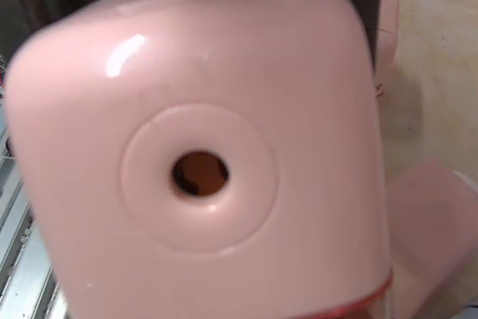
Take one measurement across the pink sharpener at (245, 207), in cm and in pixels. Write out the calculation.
Physical span ≈ 5.4 cm
Edge pixels: (45, 245), (383, 182)
Span in pixels = √((383 − 45)² + (245 − 182)²) = 344 px
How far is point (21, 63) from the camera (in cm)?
6.9
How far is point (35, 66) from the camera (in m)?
0.068
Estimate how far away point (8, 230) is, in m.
0.318
